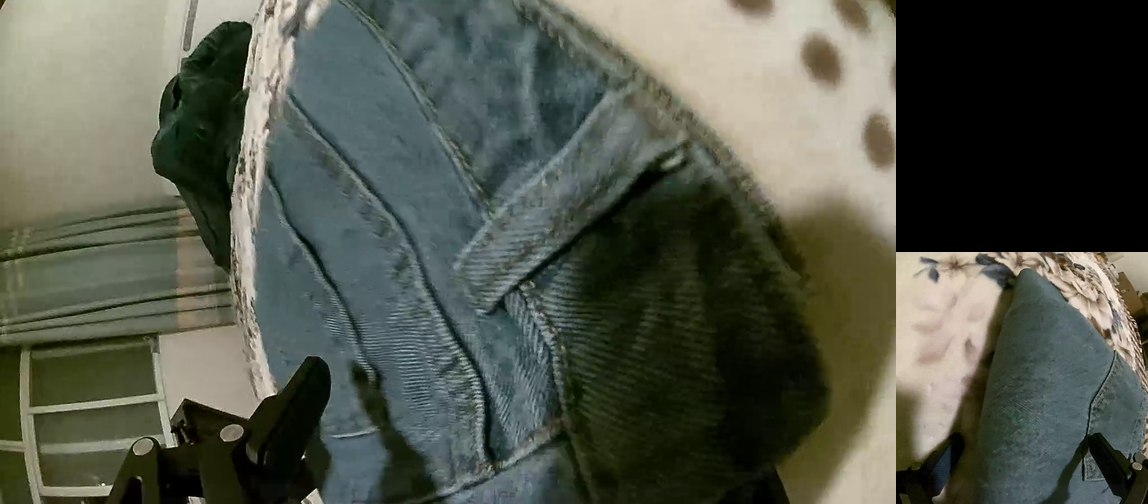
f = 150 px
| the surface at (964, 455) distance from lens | 0.084 m. |
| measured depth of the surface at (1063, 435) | 0.085 m. |
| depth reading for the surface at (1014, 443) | 0.071 m. |
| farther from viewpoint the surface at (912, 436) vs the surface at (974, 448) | The surface at (974, 448). |
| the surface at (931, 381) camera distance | 0.082 m. |
